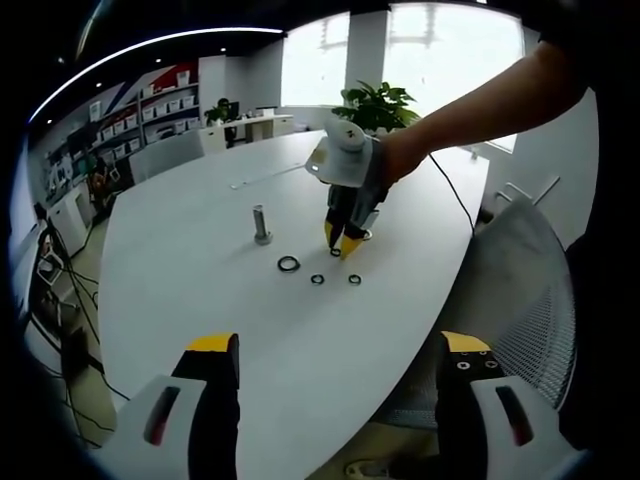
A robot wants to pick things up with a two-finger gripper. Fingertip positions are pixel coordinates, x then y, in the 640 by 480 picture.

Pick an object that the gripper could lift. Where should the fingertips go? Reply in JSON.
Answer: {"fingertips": [[248, 225], [272, 220]]}

